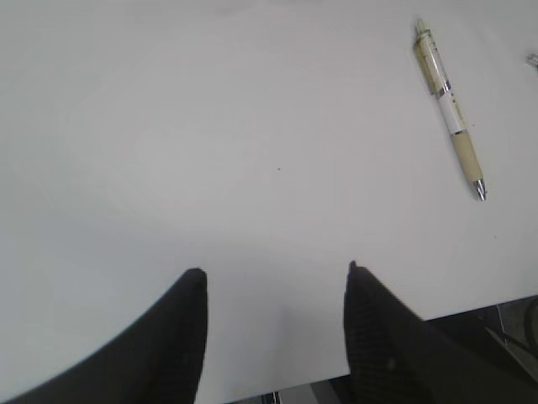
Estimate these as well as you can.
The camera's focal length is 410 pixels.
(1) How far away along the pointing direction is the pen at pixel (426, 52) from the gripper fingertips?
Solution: 9.3 in.
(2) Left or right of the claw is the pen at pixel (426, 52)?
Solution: Right.
